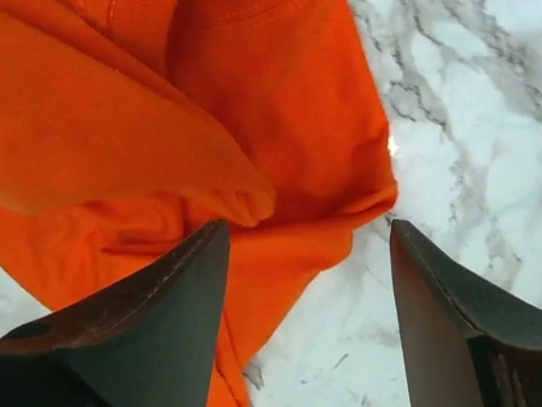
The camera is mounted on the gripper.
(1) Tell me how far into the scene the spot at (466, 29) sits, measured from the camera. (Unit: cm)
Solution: Depth: 21.5 cm.
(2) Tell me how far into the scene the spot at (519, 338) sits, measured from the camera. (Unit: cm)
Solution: Depth: 6.6 cm.
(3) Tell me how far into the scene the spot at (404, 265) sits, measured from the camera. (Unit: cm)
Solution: Depth: 12.5 cm.
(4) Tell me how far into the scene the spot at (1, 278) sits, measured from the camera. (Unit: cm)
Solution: Depth: 26.4 cm.
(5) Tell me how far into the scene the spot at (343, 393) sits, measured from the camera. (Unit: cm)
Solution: Depth: 31.6 cm.
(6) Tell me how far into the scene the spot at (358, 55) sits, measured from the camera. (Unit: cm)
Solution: Depth: 21.2 cm.
